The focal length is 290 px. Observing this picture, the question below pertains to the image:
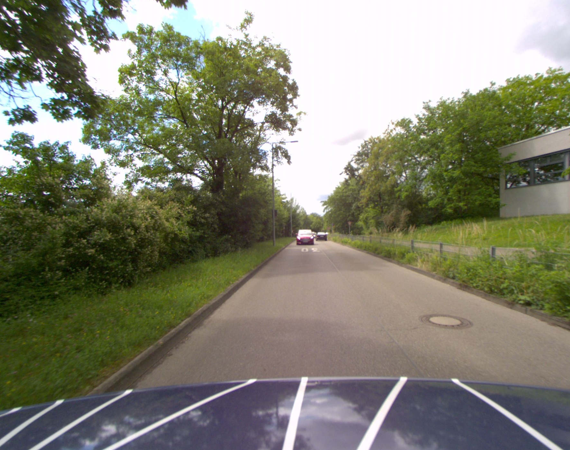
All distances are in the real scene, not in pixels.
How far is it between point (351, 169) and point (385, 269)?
34.9 meters

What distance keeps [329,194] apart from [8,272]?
59.4 m

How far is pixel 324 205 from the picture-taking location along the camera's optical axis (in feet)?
212

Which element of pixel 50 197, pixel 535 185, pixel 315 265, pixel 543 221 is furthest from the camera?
pixel 535 185

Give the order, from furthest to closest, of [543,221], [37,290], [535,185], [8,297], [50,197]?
1. [535,185]
2. [543,221]
3. [50,197]
4. [37,290]
5. [8,297]

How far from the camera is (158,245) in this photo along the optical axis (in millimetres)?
8832

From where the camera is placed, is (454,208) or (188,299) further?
(454,208)

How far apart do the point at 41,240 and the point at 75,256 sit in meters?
0.64

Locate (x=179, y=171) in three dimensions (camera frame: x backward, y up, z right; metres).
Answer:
(-15.51, 2.73, -5.35)

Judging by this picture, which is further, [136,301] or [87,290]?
[87,290]

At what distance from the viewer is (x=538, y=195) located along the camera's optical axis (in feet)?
85.5

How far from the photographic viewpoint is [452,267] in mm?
7704

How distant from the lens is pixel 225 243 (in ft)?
50.8

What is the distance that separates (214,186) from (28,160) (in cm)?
980

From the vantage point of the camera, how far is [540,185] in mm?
25811

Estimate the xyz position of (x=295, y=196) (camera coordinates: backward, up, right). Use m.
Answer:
(-60.63, 5.74, 2.39)

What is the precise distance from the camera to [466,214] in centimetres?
3310

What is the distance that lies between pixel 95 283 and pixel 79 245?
3.39ft

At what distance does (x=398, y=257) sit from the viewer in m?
12.0

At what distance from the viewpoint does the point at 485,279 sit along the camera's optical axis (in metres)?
6.07

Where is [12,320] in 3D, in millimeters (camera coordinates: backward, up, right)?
(-4972, -1534, -4310)

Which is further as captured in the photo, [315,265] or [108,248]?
[315,265]

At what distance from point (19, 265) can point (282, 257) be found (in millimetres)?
12013
